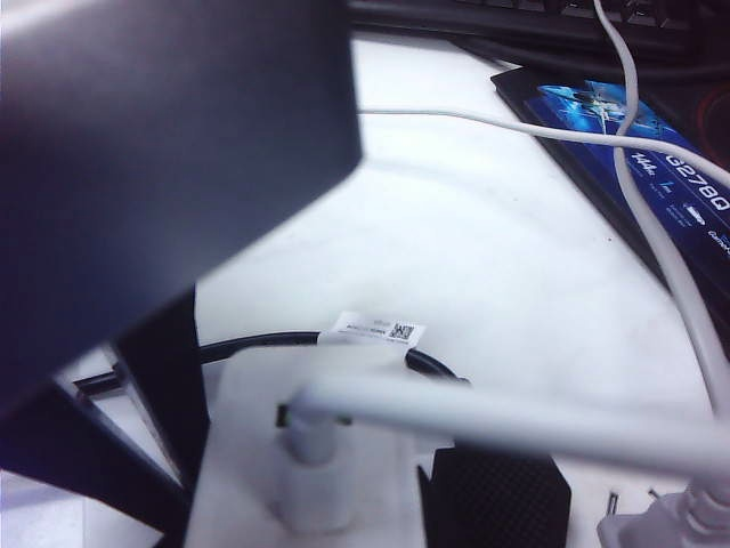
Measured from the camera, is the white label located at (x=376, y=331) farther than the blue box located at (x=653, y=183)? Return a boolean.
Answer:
false
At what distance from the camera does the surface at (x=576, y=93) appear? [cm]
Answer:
28.1
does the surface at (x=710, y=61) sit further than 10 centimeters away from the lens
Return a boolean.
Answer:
true
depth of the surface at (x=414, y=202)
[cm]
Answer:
25.6
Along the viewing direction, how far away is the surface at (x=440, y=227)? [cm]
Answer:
24.5
